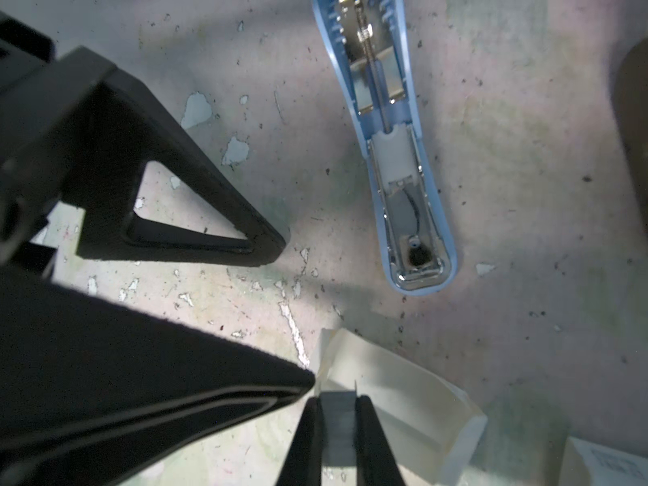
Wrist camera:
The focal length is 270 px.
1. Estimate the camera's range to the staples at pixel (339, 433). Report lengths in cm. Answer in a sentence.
The z-distance from the camera to the staples at pixel (339, 433) is 8.2 centimetres.
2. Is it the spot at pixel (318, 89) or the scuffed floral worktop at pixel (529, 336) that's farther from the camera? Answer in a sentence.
Of the two, the spot at pixel (318, 89) and the scuffed floral worktop at pixel (529, 336), the farther is the spot at pixel (318, 89).
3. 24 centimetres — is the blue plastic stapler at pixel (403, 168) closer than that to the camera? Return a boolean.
true
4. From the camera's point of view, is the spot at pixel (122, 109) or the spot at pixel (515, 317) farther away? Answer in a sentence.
Checking the spot at pixel (515, 317) against the spot at pixel (122, 109), the farther from the camera turns out to be the spot at pixel (515, 317).
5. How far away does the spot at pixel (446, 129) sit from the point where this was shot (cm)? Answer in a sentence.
Relative to the camera, the spot at pixel (446, 129) sits at a depth of 11.2 centimetres.
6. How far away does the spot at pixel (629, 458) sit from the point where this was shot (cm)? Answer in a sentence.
The camera is separated from the spot at pixel (629, 458) by 8.5 centimetres.
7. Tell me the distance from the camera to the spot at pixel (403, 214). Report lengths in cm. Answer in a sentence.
The estimated depth of the spot at pixel (403, 214) from the camera is 10.7 centimetres.
